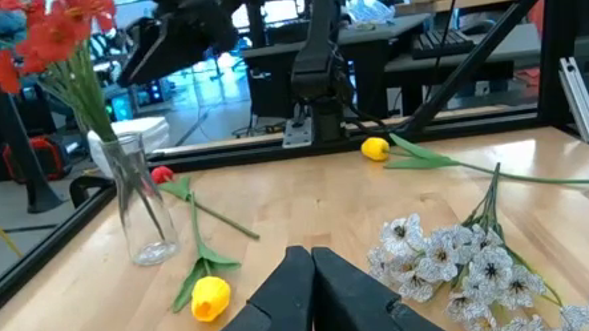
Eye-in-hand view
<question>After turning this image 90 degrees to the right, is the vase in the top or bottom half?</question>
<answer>Top.</answer>
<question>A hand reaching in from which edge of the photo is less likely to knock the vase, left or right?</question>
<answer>Right.</answer>
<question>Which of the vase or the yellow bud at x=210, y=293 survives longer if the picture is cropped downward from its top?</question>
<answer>The yellow bud.</answer>
